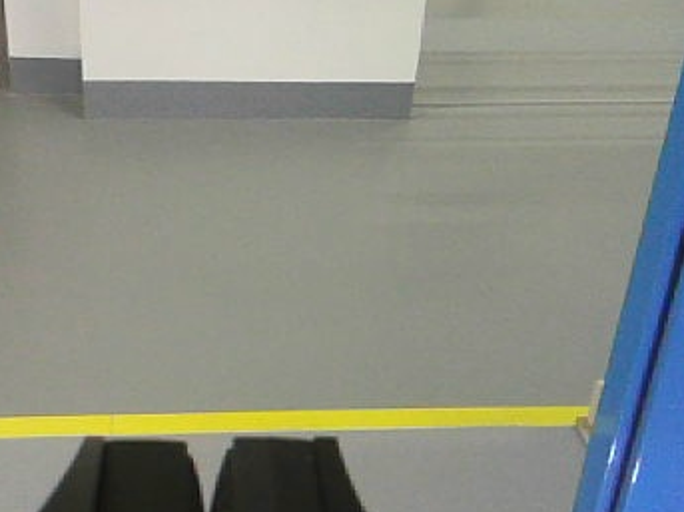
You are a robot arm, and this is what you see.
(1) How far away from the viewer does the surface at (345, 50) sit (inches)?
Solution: It's about 111.8 in away.
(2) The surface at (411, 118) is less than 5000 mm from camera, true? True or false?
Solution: true
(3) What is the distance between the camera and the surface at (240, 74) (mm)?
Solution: It's about 2822 mm away.
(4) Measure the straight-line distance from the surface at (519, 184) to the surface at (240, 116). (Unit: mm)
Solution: About 834 mm, straight-line.
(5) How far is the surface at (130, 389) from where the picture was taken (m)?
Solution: Looks like 1.663 m.
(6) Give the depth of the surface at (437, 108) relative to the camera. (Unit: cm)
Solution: The depth is 301.9 cm.
